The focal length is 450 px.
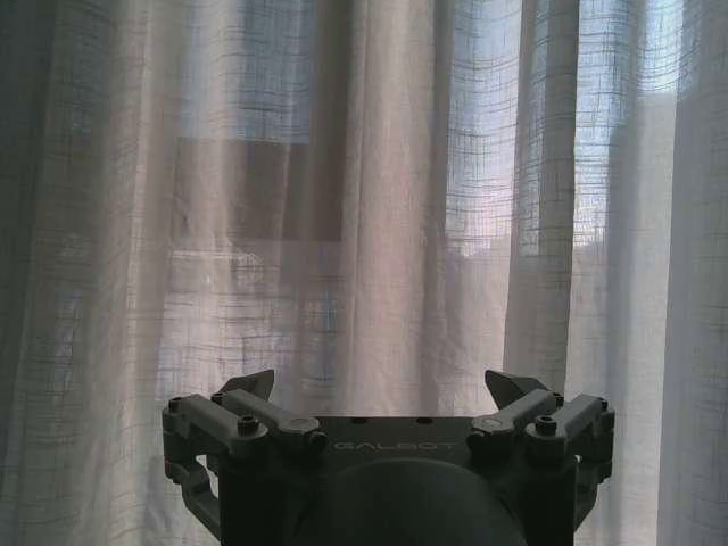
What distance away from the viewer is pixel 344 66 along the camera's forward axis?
0.430 metres

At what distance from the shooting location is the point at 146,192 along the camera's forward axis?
0.422 meters

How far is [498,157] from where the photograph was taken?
443 millimetres

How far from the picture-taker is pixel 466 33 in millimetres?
441

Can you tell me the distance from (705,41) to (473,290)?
1.120 feet

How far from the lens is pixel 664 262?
0.455 meters

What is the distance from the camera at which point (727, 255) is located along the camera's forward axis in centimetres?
43.5

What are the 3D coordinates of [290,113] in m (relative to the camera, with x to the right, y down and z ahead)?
(-0.066, -0.156, 0.426)

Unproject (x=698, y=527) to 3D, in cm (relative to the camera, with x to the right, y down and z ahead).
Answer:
(34.2, 25.4, 44.5)

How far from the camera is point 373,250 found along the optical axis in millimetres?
444

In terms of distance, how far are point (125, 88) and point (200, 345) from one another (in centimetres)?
25.0

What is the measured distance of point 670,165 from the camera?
1.484ft

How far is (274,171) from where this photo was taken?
0.428 metres

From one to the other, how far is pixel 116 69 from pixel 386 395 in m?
0.402

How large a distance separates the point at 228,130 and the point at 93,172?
0.126 metres

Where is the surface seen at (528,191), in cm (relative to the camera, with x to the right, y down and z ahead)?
(16.7, -8.3, 43.8)

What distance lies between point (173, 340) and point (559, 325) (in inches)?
14.60

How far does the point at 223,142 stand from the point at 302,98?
87mm
